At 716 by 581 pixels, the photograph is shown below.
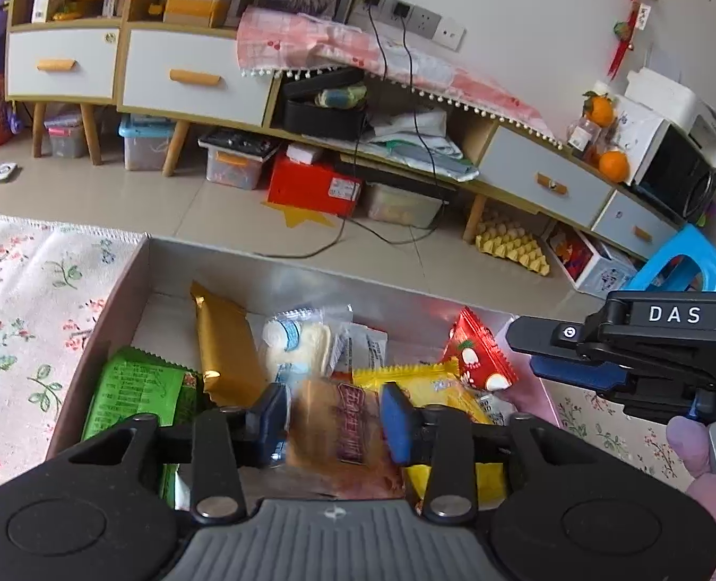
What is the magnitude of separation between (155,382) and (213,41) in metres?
0.819

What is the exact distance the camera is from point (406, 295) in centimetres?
24.2

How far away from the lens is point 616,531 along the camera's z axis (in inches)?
1.79

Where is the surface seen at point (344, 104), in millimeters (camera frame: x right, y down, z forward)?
(-24, -404, 790)

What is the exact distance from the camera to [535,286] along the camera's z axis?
3.600ft

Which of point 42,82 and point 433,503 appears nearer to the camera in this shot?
point 433,503

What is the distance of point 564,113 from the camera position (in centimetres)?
108.6

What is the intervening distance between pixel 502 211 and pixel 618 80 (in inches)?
26.08

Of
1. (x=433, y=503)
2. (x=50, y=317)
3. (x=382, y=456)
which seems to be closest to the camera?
(x=433, y=503)

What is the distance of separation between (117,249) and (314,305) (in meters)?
0.142

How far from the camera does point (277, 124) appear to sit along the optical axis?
845mm

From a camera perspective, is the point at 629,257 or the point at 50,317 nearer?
the point at 50,317

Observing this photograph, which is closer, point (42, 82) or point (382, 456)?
point (382, 456)

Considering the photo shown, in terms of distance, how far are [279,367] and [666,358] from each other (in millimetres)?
170

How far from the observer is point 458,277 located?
98.1 cm

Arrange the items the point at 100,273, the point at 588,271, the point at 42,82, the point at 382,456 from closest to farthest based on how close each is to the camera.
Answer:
the point at 382,456
the point at 100,273
the point at 42,82
the point at 588,271

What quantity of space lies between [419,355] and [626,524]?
8.31 inches

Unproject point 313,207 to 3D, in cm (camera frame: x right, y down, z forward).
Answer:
(-11.1, -21.0, 97.5)

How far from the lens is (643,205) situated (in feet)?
3.339

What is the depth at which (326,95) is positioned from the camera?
77.0cm

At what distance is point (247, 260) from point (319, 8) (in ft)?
3.201

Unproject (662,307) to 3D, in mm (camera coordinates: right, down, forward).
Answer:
(100, 5, 100)

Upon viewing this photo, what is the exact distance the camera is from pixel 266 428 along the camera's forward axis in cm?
9.8
